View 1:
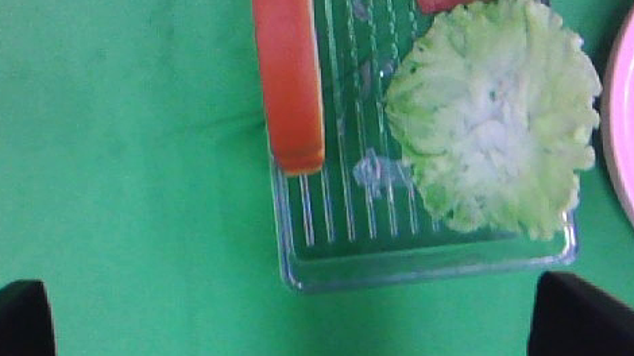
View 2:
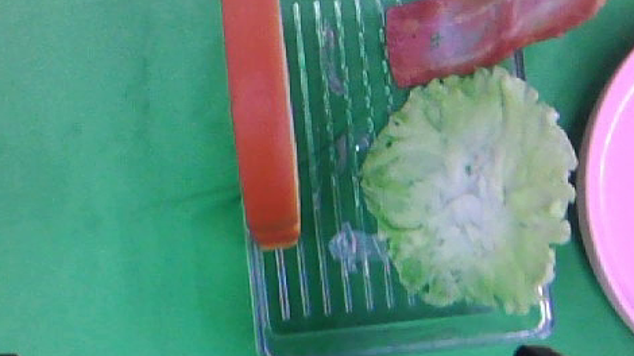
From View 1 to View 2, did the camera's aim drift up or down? Up.
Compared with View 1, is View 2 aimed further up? Yes.
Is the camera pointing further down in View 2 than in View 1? No.
